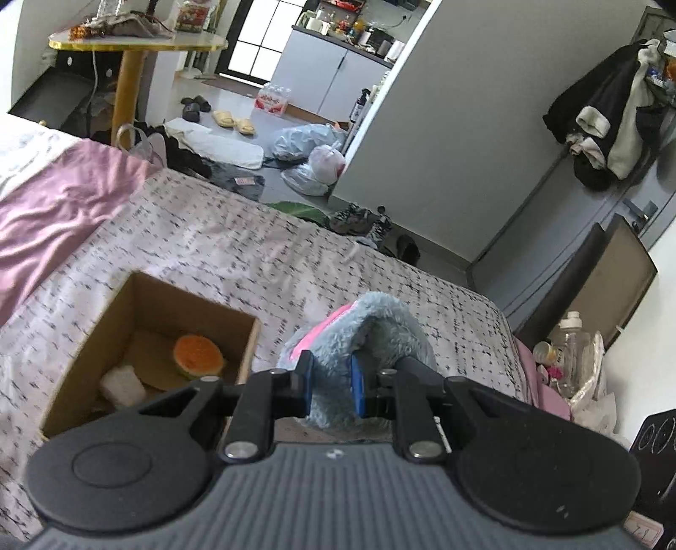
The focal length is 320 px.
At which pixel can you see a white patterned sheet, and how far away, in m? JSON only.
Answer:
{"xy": [237, 236], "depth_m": 0.521}

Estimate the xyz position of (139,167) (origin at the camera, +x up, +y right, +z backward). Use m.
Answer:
(0.234, -0.396, -0.521)

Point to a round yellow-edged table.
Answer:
[140, 40]

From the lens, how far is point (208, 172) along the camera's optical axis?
134.6cm

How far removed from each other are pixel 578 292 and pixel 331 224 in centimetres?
104.0

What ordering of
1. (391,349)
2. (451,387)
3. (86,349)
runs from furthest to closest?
(86,349)
(391,349)
(451,387)

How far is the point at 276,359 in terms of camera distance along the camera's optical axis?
0.396m

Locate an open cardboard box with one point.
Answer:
(249, 338)

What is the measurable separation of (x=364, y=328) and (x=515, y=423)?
0.095 metres

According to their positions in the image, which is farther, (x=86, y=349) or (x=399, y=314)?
(x=86, y=349)

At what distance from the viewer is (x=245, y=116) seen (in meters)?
2.001

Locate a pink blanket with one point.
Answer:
(55, 203)

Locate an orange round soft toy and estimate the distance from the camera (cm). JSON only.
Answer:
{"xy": [198, 355], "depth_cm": 31.3}

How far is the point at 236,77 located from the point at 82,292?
3.119 metres

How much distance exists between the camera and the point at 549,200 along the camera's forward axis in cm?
124.5

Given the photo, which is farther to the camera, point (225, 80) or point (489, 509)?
point (225, 80)

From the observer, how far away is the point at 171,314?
0.311 meters

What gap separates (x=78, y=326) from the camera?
0.292 meters

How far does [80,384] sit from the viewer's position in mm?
202

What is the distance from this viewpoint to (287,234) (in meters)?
0.578

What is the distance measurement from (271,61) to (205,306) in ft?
10.068

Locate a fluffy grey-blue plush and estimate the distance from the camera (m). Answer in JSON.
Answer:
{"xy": [380, 325], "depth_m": 0.157}

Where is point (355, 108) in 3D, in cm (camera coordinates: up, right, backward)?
(96.3, 11.8, -155.5)
